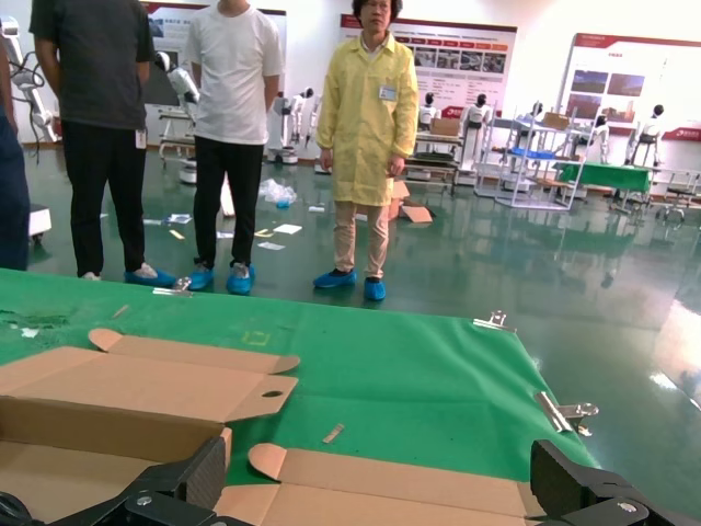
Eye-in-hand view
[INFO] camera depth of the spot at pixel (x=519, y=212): 5.138 m.
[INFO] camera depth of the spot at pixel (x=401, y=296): 2.668 m.
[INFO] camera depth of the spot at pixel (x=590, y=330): 2.432 m.
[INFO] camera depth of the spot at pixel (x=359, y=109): 2.201 m.
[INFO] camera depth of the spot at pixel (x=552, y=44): 5.461 m.
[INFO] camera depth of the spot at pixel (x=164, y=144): 5.932 m.
